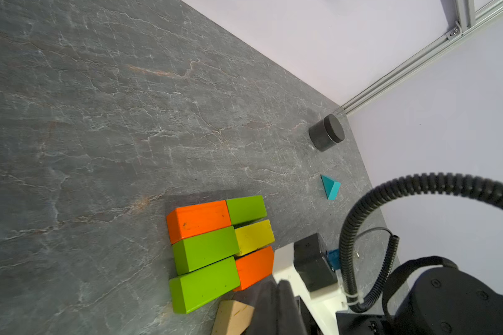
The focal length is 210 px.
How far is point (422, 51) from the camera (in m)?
0.666
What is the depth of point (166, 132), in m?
0.266
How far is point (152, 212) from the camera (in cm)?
22.1
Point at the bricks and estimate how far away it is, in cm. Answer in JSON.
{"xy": [206, 248], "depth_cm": 21.5}
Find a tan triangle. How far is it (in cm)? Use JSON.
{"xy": [230, 323], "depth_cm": 20.5}
